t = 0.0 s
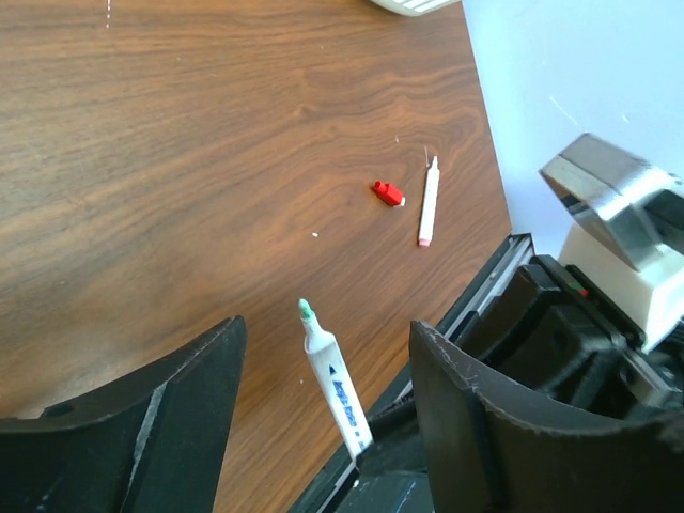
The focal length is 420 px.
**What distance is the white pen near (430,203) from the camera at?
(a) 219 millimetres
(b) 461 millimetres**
(b) 461 millimetres

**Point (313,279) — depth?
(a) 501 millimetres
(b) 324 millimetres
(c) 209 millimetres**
(b) 324 millimetres

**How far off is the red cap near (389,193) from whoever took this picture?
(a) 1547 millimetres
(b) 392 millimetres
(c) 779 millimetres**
(b) 392 millimetres

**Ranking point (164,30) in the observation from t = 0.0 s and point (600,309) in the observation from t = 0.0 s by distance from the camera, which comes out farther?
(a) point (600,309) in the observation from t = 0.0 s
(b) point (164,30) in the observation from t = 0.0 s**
(b) point (164,30) in the observation from t = 0.0 s

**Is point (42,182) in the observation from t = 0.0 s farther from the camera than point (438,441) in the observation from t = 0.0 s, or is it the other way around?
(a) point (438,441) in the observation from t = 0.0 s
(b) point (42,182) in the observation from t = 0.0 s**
(b) point (42,182) in the observation from t = 0.0 s

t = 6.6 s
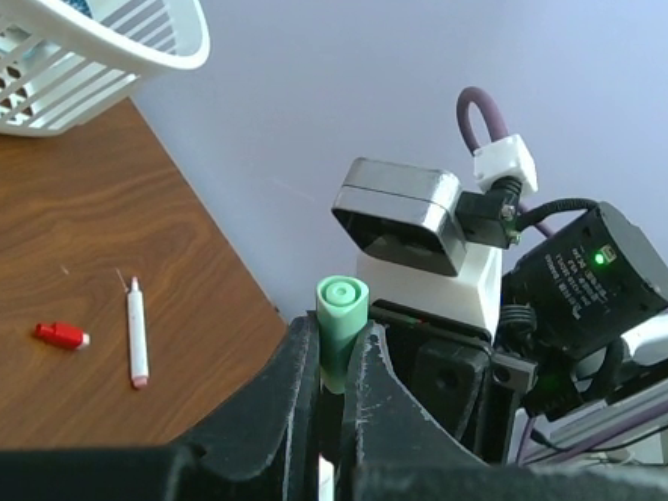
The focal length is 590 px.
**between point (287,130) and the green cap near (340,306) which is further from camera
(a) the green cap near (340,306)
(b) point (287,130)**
(b) point (287,130)

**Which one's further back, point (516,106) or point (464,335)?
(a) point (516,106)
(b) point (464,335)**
(a) point (516,106)

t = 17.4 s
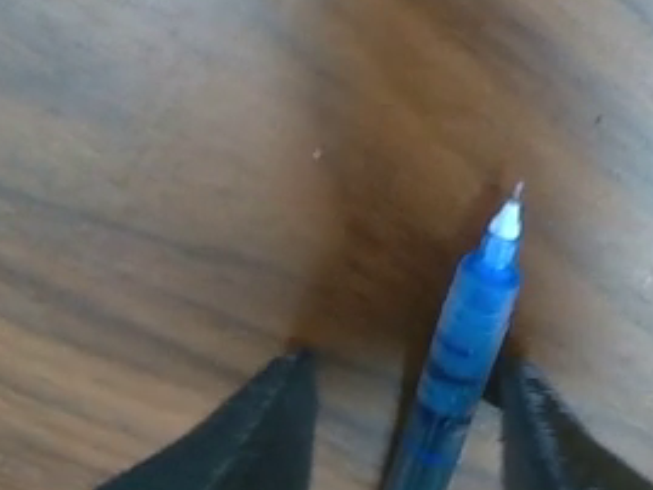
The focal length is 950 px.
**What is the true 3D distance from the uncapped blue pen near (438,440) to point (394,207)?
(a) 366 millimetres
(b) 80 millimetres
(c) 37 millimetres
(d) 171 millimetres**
(c) 37 millimetres

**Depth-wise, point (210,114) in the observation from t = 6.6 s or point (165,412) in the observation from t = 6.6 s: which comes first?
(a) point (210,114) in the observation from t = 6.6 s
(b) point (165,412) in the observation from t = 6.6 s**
(b) point (165,412) in the observation from t = 6.6 s

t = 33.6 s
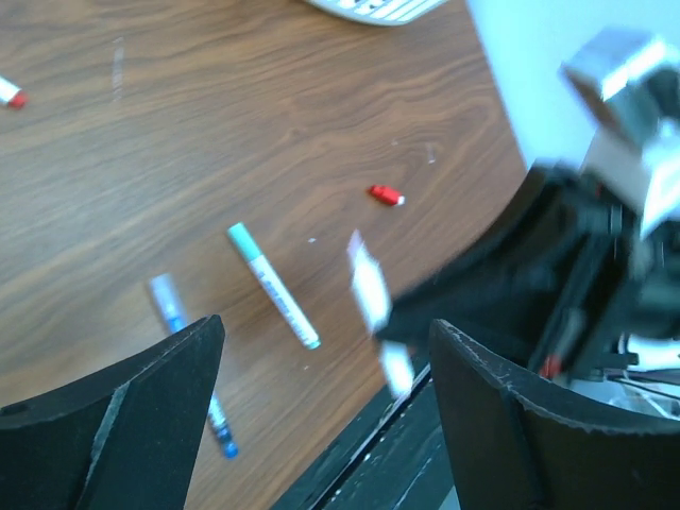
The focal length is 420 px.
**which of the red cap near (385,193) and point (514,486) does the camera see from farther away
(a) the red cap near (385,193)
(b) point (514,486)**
(a) the red cap near (385,193)

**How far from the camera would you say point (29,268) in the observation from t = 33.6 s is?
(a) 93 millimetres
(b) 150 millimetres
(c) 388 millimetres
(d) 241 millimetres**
(d) 241 millimetres

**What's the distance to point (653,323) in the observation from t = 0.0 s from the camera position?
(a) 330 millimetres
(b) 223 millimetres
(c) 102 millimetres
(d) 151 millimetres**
(d) 151 millimetres

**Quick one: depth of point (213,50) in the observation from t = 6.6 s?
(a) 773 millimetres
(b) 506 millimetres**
(a) 773 millimetres

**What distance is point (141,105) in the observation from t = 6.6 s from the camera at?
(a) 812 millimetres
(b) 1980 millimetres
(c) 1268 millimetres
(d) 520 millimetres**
(a) 812 millimetres

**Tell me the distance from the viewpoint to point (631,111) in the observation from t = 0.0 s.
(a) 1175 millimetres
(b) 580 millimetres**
(b) 580 millimetres

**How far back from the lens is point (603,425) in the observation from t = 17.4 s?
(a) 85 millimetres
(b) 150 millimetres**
(b) 150 millimetres

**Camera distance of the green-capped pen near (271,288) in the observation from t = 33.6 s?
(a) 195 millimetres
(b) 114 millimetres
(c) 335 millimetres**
(c) 335 millimetres

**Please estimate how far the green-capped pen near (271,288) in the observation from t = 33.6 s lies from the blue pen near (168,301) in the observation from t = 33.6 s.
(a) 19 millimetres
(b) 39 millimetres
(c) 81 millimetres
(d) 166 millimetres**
(c) 81 millimetres

